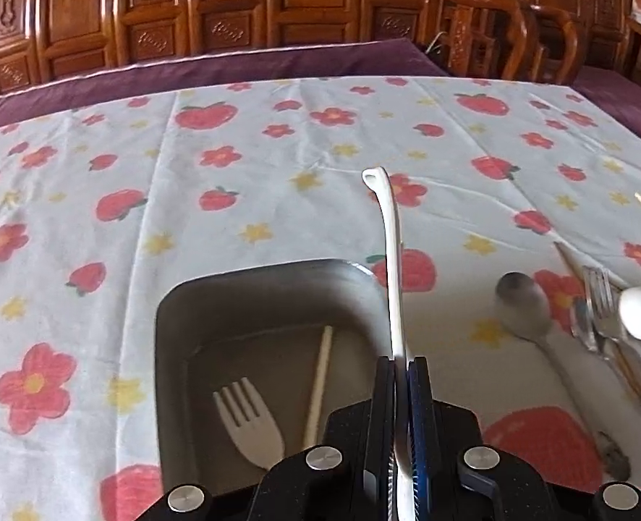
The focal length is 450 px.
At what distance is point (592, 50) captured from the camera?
1.239m

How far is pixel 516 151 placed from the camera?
47.5 centimetres

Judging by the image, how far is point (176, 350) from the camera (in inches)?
9.51

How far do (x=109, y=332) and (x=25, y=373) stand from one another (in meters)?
0.072

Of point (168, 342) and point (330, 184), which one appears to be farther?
point (330, 184)

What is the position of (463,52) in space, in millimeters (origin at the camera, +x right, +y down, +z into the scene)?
(328, -507, 952)

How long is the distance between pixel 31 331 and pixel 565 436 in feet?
1.209

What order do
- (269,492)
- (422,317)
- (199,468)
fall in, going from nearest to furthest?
(269,492)
(199,468)
(422,317)

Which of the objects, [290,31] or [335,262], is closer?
[335,262]

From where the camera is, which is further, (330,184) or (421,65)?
(421,65)

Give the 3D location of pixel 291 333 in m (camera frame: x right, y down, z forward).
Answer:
(-0.019, 0.046, 0.279)

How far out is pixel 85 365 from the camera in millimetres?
261

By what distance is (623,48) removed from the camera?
1.211 m

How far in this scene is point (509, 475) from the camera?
6.5 centimetres

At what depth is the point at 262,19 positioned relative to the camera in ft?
3.655

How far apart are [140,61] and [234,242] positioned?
1.050m

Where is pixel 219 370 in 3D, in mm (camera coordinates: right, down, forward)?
(-62, 65, 259)

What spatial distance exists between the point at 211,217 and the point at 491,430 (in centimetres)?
27.6

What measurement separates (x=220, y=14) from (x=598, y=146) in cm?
103.5

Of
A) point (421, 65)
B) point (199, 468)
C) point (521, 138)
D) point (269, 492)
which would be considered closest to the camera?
point (269, 492)

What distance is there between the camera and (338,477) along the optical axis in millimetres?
73

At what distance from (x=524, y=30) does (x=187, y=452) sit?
0.844 metres

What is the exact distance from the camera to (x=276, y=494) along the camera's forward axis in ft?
0.219
